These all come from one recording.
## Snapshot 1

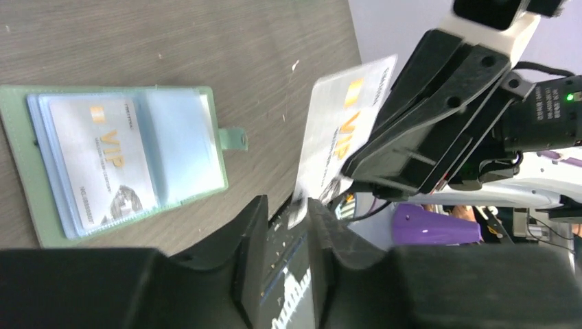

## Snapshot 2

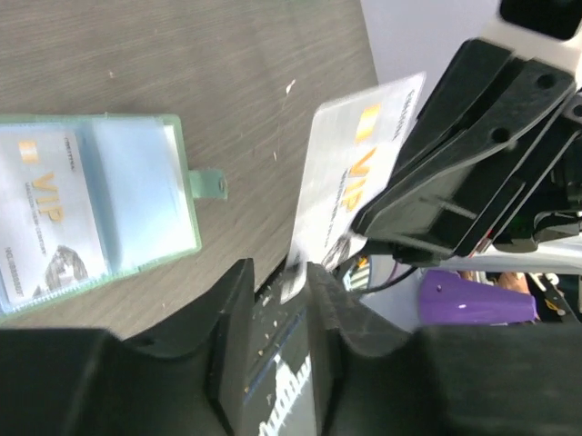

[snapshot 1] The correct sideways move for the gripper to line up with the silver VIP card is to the left.
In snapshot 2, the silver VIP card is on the left.
